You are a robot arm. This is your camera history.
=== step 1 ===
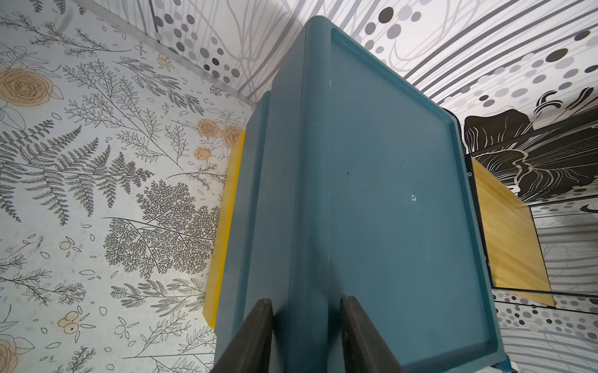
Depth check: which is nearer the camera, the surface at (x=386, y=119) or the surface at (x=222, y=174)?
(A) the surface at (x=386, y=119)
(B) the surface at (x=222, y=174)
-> (A) the surface at (x=386, y=119)
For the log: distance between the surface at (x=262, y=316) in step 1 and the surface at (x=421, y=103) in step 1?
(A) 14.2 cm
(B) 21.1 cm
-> (B) 21.1 cm
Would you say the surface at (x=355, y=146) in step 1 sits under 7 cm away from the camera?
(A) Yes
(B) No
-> (B) No
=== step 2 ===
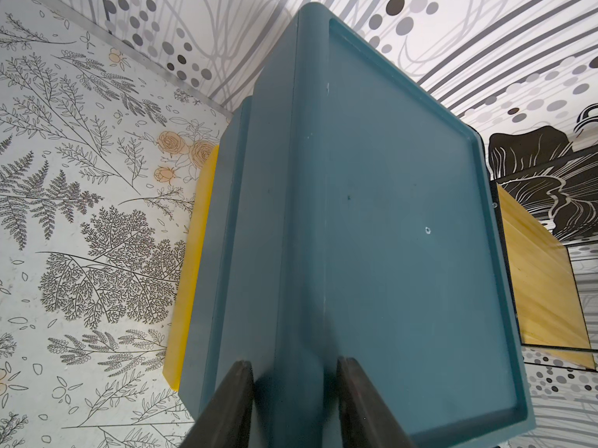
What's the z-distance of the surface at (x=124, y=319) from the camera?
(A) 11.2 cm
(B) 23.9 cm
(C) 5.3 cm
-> (B) 23.9 cm
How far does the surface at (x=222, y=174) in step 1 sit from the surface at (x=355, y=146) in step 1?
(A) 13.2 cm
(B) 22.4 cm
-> (B) 22.4 cm
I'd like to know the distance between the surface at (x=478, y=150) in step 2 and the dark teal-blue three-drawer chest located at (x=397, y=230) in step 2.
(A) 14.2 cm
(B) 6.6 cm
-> (A) 14.2 cm
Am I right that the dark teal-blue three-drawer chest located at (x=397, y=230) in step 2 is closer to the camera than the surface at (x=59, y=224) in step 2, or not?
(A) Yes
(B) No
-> (A) Yes
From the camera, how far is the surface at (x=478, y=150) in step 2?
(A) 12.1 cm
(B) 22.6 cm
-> (B) 22.6 cm
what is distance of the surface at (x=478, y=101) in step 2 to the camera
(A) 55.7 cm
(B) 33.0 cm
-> (B) 33.0 cm
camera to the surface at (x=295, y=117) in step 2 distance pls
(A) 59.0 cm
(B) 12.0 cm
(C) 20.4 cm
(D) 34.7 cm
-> (B) 12.0 cm
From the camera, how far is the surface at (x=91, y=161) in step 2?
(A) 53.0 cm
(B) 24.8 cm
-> (B) 24.8 cm
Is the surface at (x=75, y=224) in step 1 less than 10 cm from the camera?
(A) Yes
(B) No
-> (B) No
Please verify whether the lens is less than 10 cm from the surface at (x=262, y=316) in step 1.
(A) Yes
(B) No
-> (A) Yes
